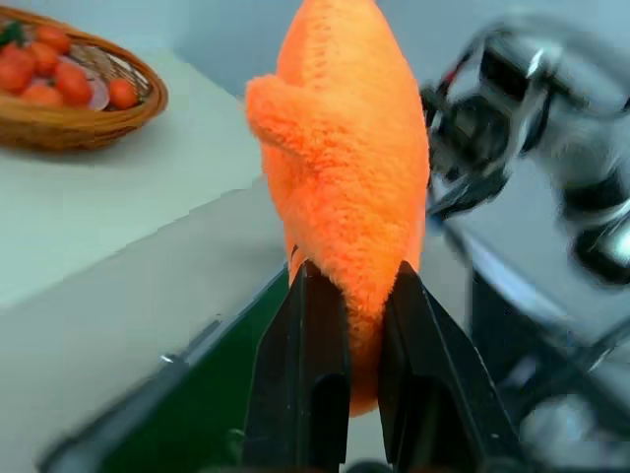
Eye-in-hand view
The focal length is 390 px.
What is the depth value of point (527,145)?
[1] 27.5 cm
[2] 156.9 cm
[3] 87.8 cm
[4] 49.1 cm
1

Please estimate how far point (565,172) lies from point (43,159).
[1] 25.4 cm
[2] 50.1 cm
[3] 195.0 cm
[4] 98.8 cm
2

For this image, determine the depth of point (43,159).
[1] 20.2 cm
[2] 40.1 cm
2

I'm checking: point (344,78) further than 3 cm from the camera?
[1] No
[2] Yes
2

